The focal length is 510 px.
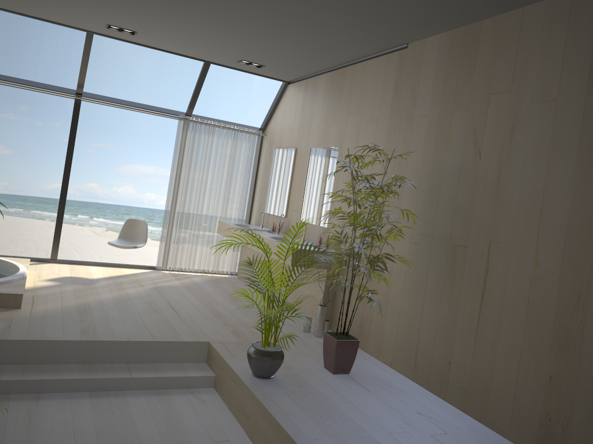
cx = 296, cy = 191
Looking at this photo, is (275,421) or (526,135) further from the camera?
(526,135)

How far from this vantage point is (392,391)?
3630 mm

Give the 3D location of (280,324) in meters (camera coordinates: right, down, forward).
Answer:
(-0.16, 1.30, 5.02)

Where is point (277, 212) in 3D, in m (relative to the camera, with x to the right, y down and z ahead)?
(-0.24, 0.27, 6.54)

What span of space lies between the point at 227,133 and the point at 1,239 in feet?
36.8

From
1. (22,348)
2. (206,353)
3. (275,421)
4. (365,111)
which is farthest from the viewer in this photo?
(365,111)

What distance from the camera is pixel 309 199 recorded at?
5.86 m

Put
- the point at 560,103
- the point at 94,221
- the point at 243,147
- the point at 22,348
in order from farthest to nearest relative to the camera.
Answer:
the point at 94,221 → the point at 243,147 → the point at 22,348 → the point at 560,103

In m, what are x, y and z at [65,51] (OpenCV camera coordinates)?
(-6.98, -4.23, 15.50)

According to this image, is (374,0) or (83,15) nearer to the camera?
(374,0)

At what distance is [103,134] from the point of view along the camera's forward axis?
52.8 feet

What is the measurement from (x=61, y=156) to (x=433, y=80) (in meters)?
14.1

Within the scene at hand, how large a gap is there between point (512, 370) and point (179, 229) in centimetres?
478

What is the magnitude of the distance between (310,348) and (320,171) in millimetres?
2074

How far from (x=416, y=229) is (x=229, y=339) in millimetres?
1797

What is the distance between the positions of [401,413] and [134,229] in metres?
4.28

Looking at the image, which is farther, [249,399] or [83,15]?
[83,15]

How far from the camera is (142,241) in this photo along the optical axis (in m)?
6.37

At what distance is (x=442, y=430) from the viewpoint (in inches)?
122

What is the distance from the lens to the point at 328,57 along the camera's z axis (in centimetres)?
538

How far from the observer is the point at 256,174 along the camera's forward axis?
741 cm

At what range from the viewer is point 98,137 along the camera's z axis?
16.0 meters

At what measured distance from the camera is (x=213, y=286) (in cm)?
636
